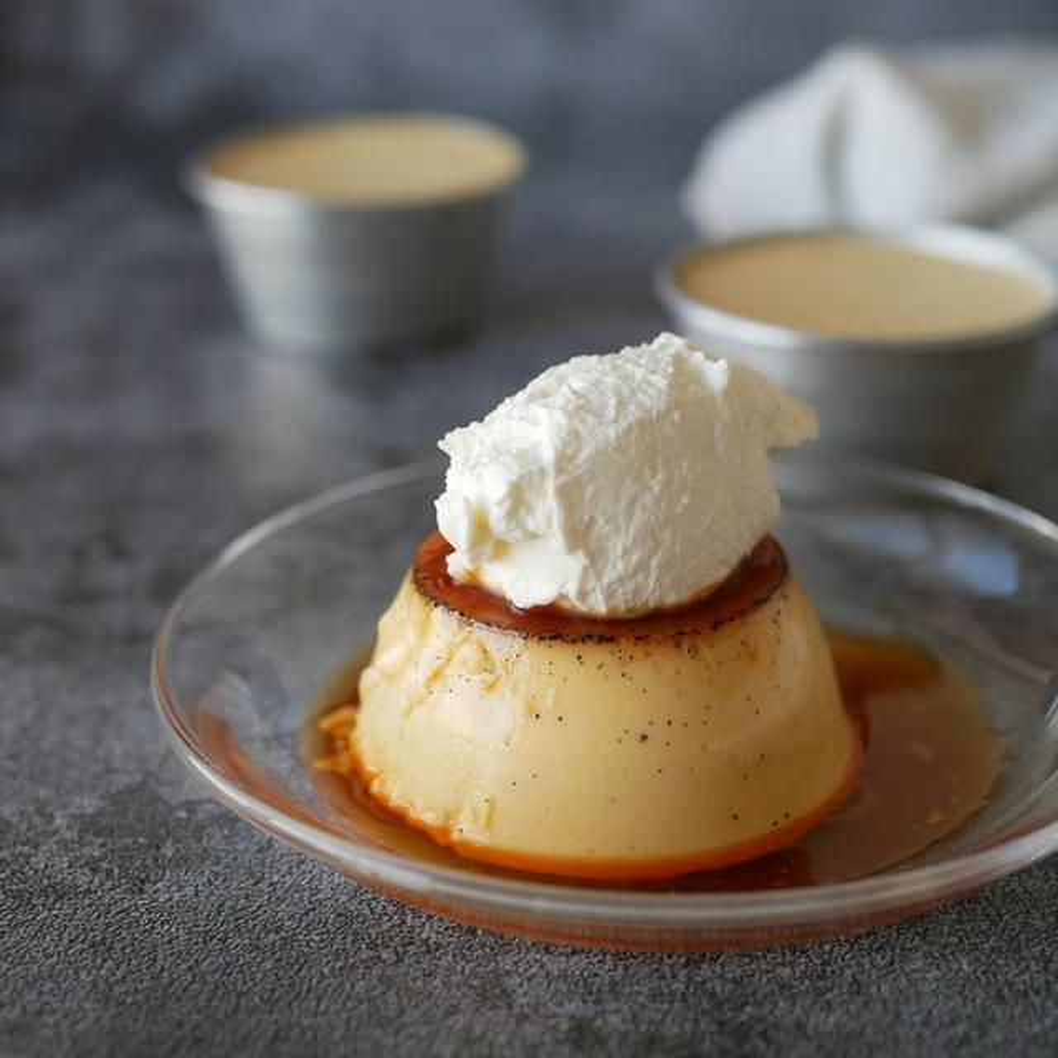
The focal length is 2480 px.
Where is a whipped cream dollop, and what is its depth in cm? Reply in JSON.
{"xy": [619, 480], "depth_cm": 34.2}
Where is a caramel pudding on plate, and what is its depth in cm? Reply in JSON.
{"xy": [607, 633], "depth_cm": 34.8}
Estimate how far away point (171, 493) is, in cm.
49.9
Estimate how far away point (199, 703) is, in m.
0.37
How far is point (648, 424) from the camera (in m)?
0.34
